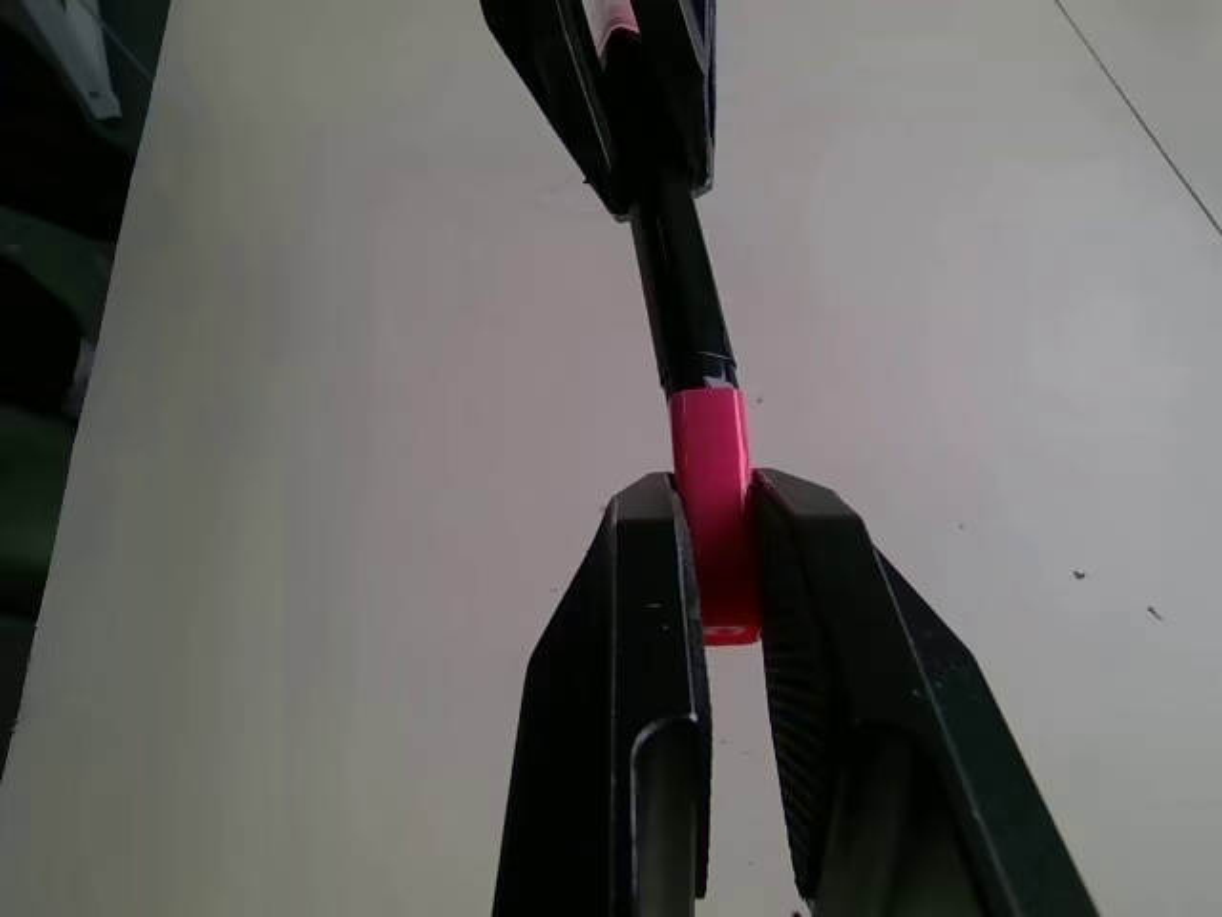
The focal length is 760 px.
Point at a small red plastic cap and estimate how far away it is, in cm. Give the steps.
Pixel: (707, 415)
Opposite edges: (706, 390), (727, 643)
Size in pixels = √((727 − 706)² + (643 − 390)²) = 254 px
Physical size ≈ 3.4 cm
Depth = focal length × physical size / size in pixels = 760 × 3.4 / 254 = 10.2 cm
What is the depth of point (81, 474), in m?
0.198
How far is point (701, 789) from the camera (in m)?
0.062
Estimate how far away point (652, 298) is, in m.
0.110
